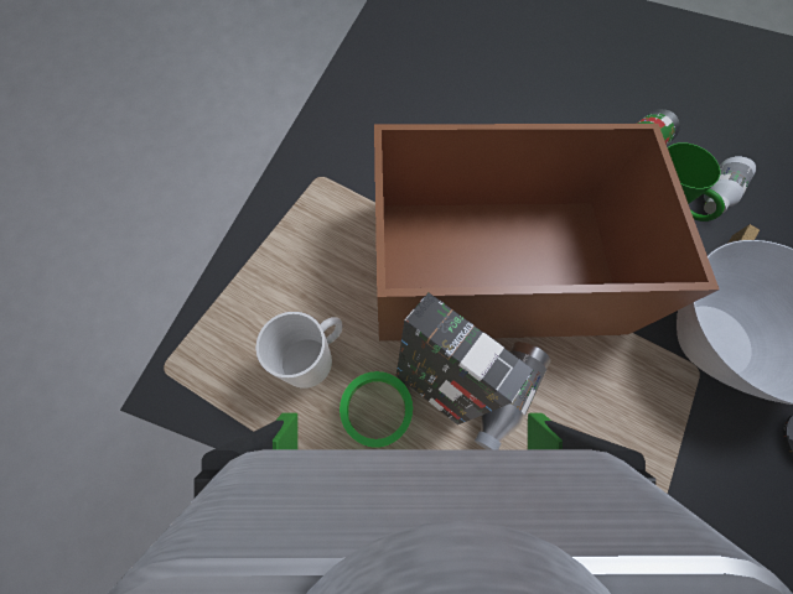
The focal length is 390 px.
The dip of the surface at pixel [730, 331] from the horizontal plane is 0°.
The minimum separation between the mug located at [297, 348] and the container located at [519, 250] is 0.05 m.
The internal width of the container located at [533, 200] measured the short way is 0.22 m.
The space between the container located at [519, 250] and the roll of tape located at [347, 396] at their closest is 0.05 m.
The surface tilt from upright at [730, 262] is 24°.
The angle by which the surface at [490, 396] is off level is 90°.
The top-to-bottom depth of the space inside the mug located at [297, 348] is 0.10 m.
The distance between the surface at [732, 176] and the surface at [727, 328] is 0.25 m.
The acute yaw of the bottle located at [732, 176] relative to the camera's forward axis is 34°.
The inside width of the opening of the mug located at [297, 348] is 0.07 m.
